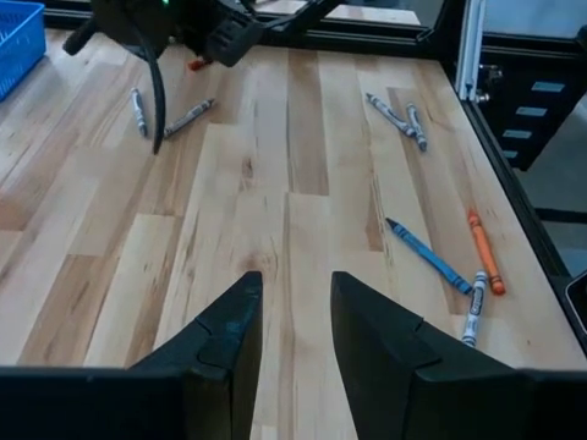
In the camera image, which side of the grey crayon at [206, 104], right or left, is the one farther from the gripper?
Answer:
left
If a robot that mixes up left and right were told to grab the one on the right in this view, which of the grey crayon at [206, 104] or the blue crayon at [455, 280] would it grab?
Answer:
the grey crayon
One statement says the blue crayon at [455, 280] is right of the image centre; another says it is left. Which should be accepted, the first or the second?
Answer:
the first
